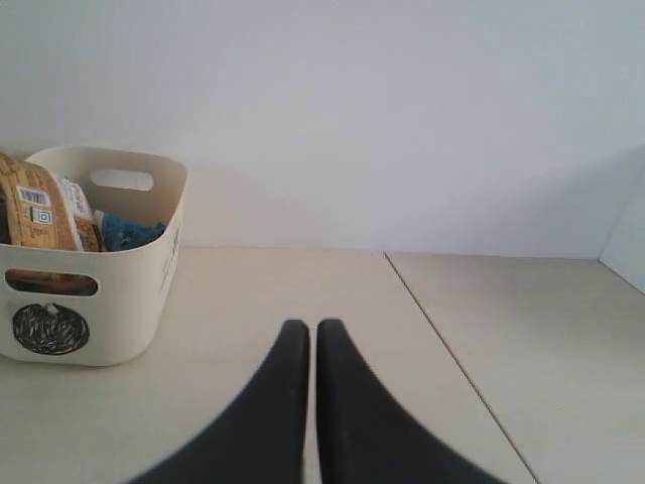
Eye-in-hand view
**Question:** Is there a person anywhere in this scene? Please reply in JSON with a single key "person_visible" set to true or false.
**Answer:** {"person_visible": false}

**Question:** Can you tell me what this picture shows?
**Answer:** A cream-coloured bin holding a few packages stands on a pale surface against a plain light wall, with two dark gripper fingers reaching in from the bottom.

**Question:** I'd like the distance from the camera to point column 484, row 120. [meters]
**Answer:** 0.715m

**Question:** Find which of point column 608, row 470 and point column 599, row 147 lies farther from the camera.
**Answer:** Point column 599, row 147

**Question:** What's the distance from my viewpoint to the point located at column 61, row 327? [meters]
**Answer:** 0.465m

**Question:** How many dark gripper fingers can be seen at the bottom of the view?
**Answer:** There are two dark gripper fingers.

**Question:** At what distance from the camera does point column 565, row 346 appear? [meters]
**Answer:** 0.665m

